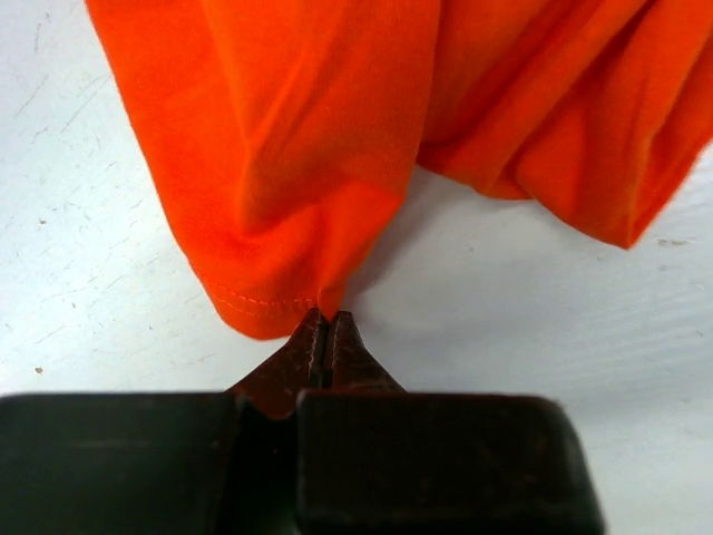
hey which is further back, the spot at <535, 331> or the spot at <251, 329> spot at <251, 329>
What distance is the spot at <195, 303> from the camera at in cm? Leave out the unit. 18.5
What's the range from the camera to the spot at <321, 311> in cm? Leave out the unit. 14.1
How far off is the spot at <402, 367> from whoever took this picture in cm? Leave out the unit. 16.1
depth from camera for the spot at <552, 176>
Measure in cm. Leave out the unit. 10.4
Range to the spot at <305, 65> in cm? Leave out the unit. 9.0
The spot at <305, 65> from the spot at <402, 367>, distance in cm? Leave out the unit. 11.0
